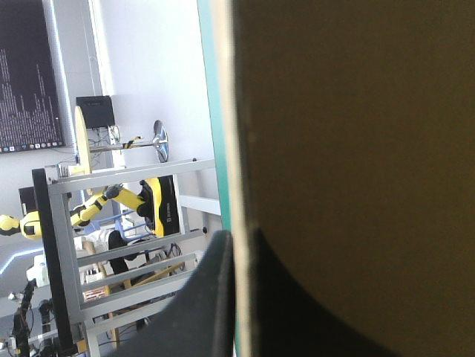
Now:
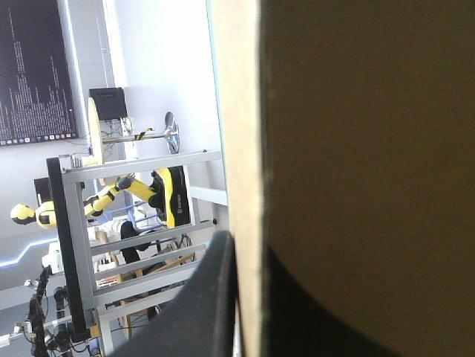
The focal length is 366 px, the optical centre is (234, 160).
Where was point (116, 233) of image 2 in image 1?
[103, 243]
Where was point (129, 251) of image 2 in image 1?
[117, 262]
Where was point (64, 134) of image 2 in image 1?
[50, 142]
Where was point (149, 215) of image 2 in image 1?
[137, 224]
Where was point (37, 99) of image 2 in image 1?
[22, 107]
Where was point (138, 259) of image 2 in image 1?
[126, 269]
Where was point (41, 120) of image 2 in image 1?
[26, 129]
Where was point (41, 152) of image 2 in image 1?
[26, 161]
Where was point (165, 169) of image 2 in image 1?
[154, 179]
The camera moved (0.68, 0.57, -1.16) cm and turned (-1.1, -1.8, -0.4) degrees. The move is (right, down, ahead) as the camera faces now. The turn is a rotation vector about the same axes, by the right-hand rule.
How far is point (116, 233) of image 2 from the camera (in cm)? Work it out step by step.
In image 1: (103, 243)
Lens distortion: small
Without the rotation = (103, 243) rotated by (1.1, 1.8, 0.4) degrees = (116, 234)
Shift in y = 234 - 233 = 1 px, too small to triangulate
Depth ≈ 359.0 cm
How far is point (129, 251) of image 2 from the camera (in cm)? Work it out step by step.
In image 1: (117, 262)
Lens distortion: small
Without the rotation = (117, 262) rotated by (1.1, 1.8, 0.4) degrees = (129, 253)
Shift in y = 253 - 251 = 2 px, too small to triangulate
Depth ≈ 299.7 cm
